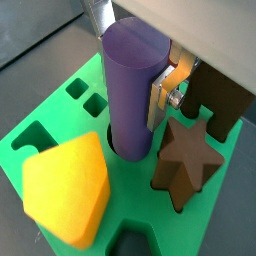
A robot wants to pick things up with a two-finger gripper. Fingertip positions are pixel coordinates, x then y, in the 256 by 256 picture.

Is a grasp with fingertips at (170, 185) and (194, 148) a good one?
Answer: No

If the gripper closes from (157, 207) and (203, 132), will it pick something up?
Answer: Yes

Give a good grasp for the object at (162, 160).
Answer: [[150, 137], [216, 196]]

